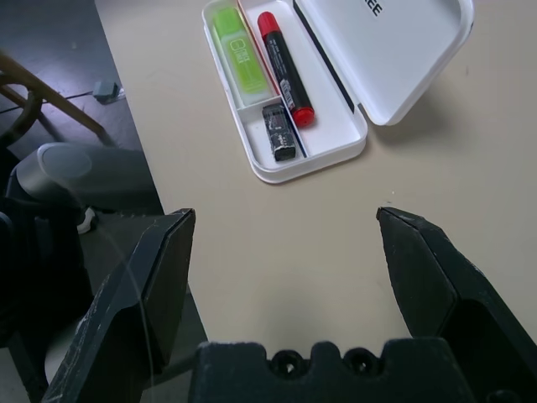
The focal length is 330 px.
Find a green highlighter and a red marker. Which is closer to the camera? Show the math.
Green highlighter: at (241, 58), depth ≈ 28.7 cm
Red marker: at (294, 91), depth ≈ 25.8 cm
Compare the depths: 25.8 < 28.7
Closer: red marker
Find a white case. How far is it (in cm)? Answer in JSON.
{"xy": [384, 48], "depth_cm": 23.0}
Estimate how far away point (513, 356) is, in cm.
6.9
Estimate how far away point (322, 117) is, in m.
0.256
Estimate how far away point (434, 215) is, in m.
0.217
